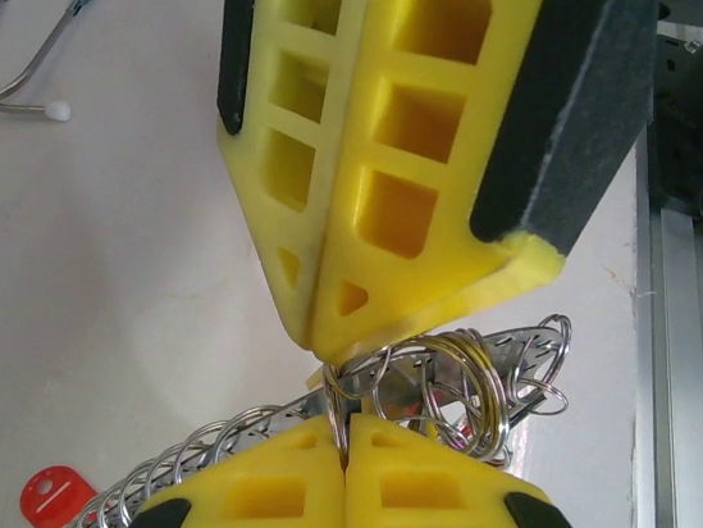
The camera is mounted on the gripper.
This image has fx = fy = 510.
Prompt: How much distance separates the camera from the spot at pixel 72,240 (centimetres)? A rough figure will do. Write numbers in words.
Response: twenty-six centimetres

Prompt: quick check: the spot at pixel 58,379 or the spot at pixel 357,265 closer to cam?
Response: the spot at pixel 357,265

Prompt: Work out how far the spot at pixel 692,392 is from the camera's viewpoint. Give it in centimetres. A rough figure will do. Write numbers in words.
Response: twenty-seven centimetres

Prompt: Estimate the camera's range to the spot at pixel 498,291. Give it in centimetres. A rough figure will do. Write numbers in words.
Response: six centimetres

Prompt: Which would the camera see as farther away: the spot at pixel 45,412 or the spot at pixel 144,273?
Response: the spot at pixel 144,273

Prompt: How far apart are the spot at pixel 45,412 and the spot at pixel 72,240 in real space, point to point (centimetres)? A rough figure will do. Write numbers in words.
Response: nine centimetres

